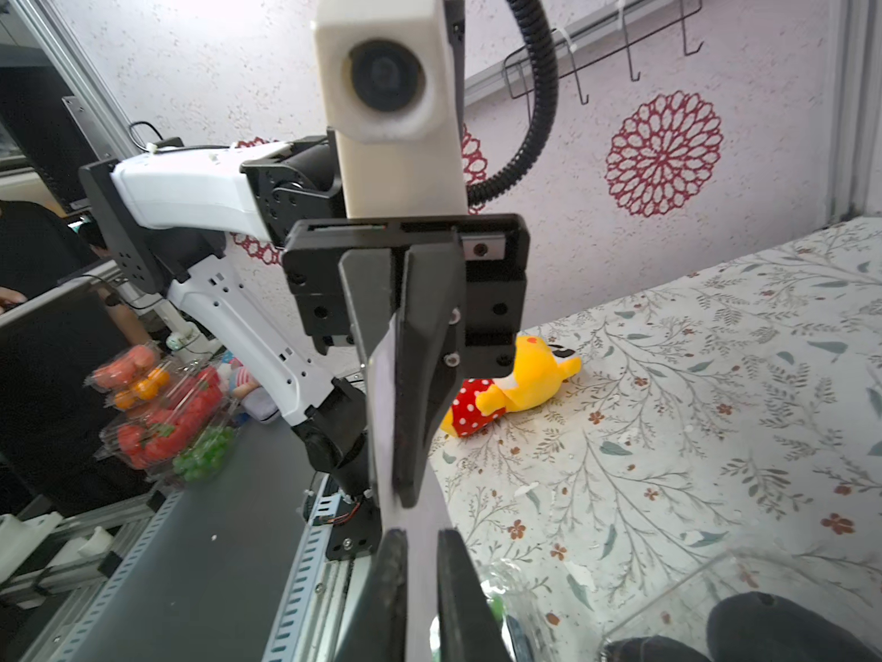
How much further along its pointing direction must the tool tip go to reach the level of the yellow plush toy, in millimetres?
338 millimeters
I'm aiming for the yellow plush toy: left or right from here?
Right
